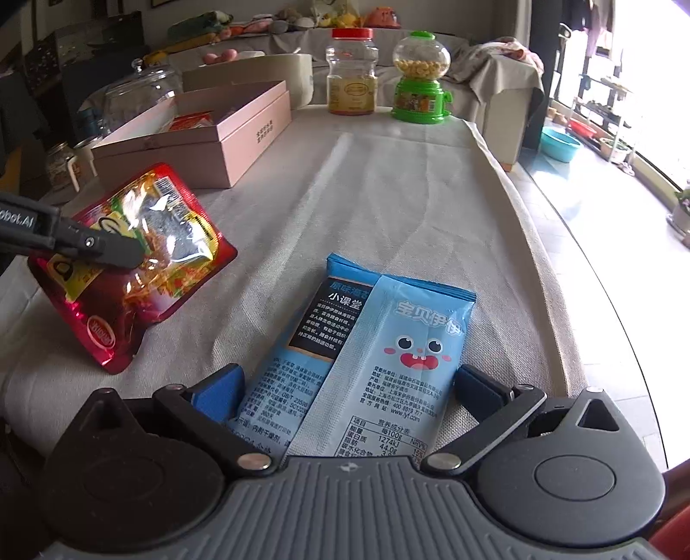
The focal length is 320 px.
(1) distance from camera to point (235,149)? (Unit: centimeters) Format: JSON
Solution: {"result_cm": 28}
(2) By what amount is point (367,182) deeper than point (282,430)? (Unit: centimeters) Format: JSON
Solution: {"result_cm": 17}
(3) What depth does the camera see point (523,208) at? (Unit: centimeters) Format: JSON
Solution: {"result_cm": 25}
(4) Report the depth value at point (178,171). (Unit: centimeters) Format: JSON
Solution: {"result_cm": 28}
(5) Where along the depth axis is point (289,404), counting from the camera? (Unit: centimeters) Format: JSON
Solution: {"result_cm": 13}
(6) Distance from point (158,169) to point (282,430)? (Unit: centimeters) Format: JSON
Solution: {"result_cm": 19}
